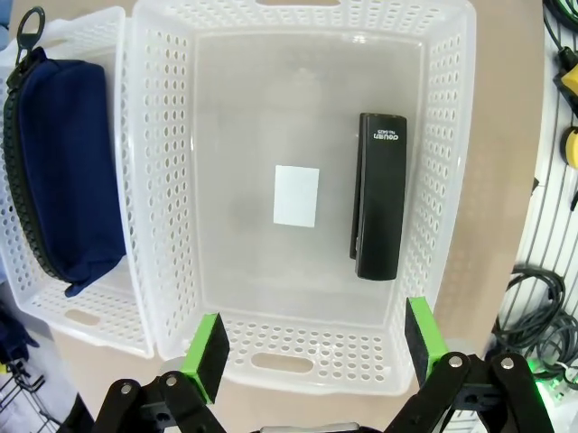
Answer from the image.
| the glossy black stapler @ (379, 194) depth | 21.6 centimeters. |
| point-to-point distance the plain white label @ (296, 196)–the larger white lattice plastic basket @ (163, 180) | 10.8 centimeters. |
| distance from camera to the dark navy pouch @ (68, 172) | 23.3 centimeters. |
